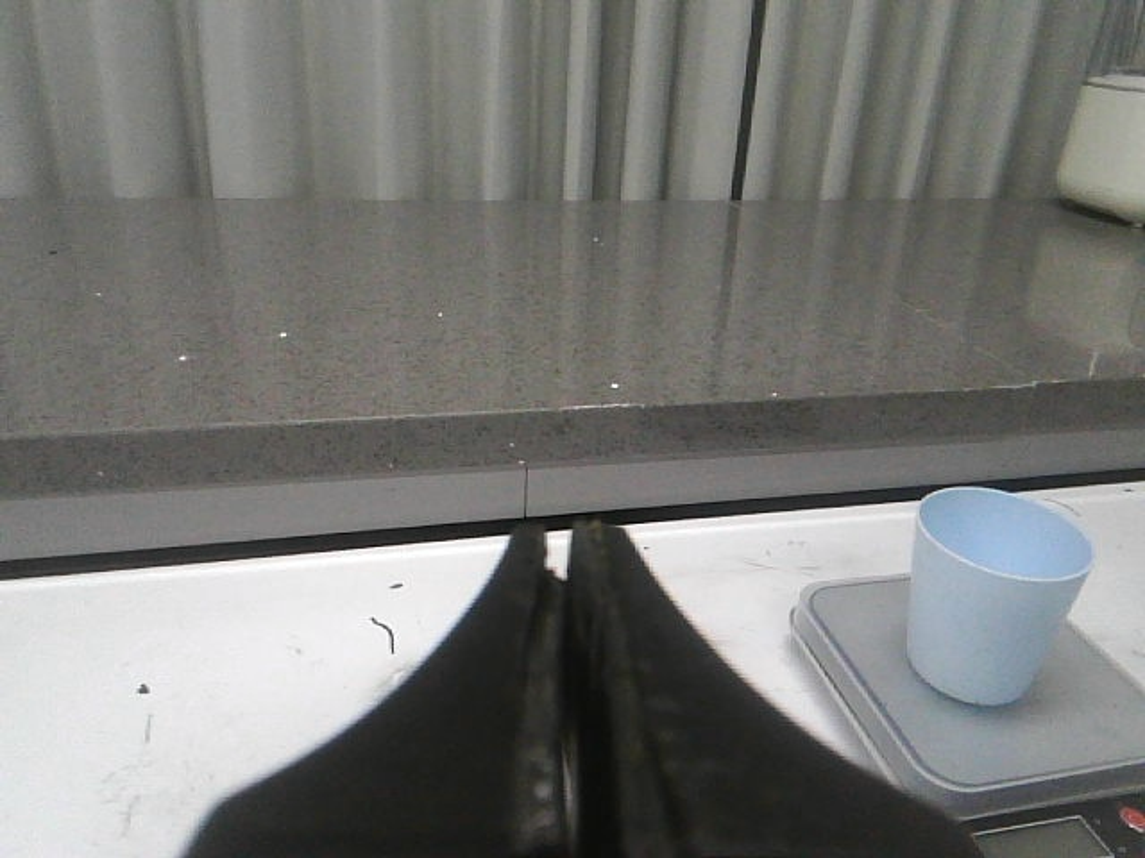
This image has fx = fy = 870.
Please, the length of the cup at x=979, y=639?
Roughly 10.2 centimeters.
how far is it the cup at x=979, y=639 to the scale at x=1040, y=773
Roughly 6.1 centimeters.
